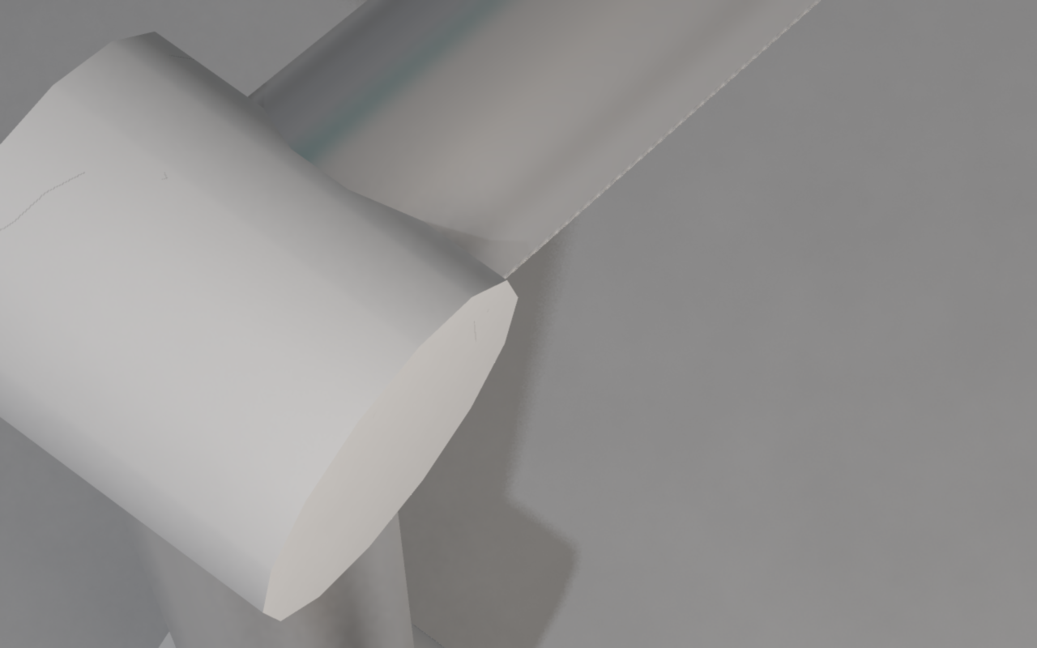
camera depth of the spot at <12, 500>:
1.4 m
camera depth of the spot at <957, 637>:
1.4 m
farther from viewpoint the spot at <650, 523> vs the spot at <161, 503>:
the spot at <650, 523>
